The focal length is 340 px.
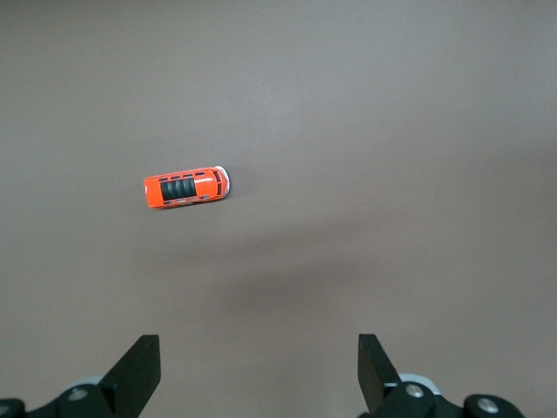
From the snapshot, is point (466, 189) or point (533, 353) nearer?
point (466, 189)

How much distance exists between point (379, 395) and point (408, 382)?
0.047ft

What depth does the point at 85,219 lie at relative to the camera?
21.62 inches

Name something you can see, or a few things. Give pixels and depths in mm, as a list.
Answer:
- bus (186,188): 496 mm

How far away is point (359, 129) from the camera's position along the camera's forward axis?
53.5 centimetres

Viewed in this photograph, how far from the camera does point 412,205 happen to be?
555 millimetres

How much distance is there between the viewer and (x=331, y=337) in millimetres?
588

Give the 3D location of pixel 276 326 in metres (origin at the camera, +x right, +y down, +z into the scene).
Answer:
(-0.008, 0.196, 0.583)

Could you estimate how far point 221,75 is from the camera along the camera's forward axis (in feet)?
1.701

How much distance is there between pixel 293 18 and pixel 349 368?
1.929ft

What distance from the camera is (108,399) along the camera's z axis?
111 mm

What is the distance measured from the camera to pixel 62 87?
51.7 cm

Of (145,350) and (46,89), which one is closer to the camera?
(145,350)

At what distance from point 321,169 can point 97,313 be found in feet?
1.487

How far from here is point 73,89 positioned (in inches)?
20.37

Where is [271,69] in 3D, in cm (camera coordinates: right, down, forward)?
(-1.4, -22.1, 51.8)

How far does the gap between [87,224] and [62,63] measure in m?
0.251

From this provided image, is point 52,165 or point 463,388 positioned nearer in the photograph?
point 52,165
